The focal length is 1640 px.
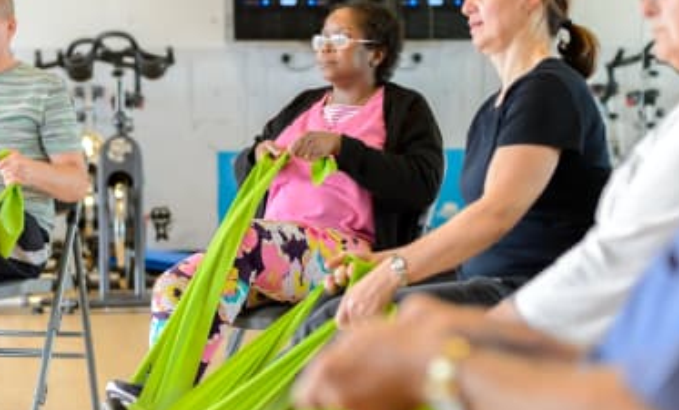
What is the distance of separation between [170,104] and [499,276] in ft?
21.2

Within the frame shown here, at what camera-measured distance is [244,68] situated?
30.8 ft

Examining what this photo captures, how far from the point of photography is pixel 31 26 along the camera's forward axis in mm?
9283

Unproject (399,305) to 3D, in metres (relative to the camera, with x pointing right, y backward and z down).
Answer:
(0.11, -2.92, 0.18)

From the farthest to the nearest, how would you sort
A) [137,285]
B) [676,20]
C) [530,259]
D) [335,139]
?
1. [137,285]
2. [335,139]
3. [530,259]
4. [676,20]

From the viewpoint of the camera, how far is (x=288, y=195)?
4.09m

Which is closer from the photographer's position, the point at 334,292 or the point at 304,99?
the point at 334,292

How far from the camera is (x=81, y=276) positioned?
490 centimetres

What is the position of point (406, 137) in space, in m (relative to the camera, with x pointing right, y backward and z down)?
(0.17, -4.05, -0.17)

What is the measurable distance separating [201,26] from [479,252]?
6547 mm

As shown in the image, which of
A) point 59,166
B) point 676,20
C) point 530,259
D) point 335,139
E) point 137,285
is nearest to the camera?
point 676,20

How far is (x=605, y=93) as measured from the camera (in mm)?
6699

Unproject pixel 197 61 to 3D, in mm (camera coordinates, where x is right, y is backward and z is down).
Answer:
(-810, -9402, -819)

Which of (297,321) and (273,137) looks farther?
(273,137)

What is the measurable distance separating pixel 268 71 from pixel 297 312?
624 centimetres

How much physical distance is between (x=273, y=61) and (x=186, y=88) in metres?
0.52

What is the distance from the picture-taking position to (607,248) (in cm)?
196

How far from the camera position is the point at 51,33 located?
9.30 metres

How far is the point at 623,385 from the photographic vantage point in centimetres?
118

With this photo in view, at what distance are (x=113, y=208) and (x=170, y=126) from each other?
1430mm

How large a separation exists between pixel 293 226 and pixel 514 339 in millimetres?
2532

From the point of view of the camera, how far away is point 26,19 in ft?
30.4
